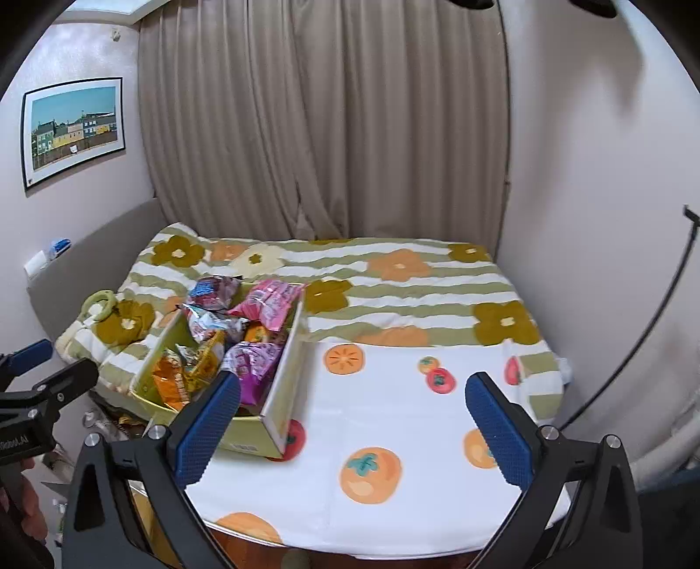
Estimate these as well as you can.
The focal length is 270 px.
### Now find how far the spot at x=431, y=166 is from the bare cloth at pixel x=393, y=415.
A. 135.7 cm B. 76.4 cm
A

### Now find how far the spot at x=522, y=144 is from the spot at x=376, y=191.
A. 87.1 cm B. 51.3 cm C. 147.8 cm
A

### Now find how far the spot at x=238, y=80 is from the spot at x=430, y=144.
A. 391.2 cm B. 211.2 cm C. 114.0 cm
C

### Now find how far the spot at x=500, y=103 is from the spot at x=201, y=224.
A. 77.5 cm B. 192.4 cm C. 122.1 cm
B

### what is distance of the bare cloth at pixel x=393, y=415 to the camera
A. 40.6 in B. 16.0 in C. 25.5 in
B

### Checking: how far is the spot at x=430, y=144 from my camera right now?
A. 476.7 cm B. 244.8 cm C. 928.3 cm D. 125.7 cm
D

